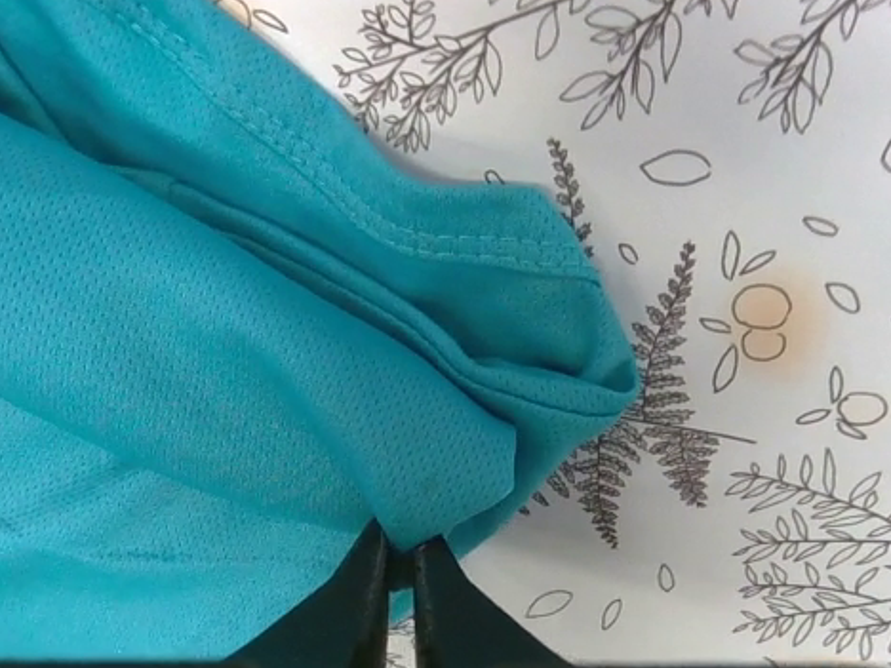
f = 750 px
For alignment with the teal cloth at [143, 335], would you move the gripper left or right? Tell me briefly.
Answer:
Should be left.
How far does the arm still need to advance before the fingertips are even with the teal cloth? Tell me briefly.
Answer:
About 1.4 centimetres.
